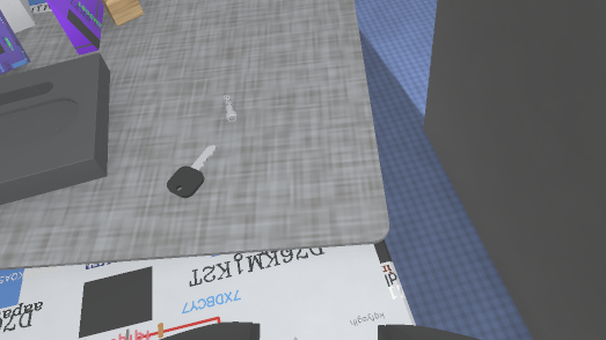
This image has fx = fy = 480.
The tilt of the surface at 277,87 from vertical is 90°.
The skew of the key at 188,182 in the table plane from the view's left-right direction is 60°.
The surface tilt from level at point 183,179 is 1°.
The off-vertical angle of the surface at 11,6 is 0°.
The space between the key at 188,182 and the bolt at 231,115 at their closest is 0.9 inches.
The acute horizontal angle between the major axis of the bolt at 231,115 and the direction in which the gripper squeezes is 74°.
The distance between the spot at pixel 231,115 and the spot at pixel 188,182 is 2.3 inches.
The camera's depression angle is 53°.
